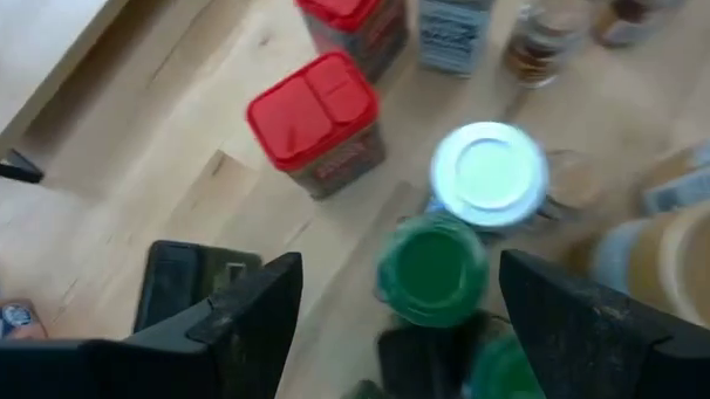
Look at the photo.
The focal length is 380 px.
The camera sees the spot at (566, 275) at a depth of 8.3 cm.
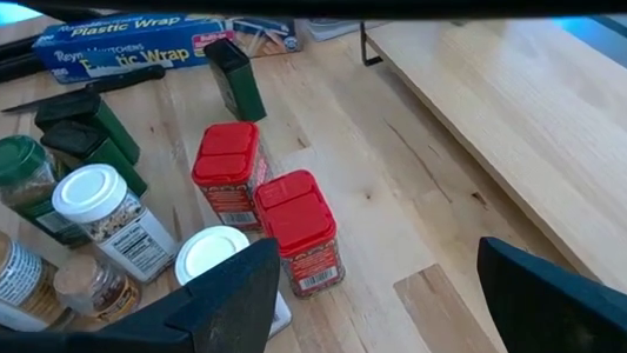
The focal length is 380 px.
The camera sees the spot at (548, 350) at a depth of 7.0 cm.
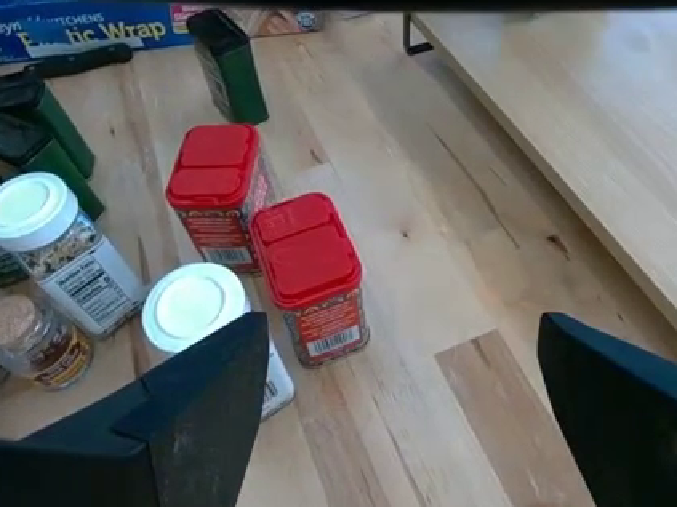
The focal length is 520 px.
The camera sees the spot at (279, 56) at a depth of 50.1 cm.
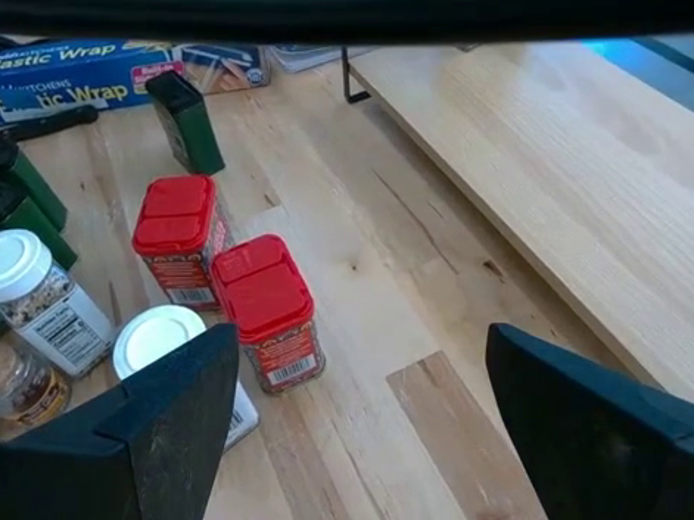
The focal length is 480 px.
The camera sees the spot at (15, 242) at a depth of 26.0 cm.
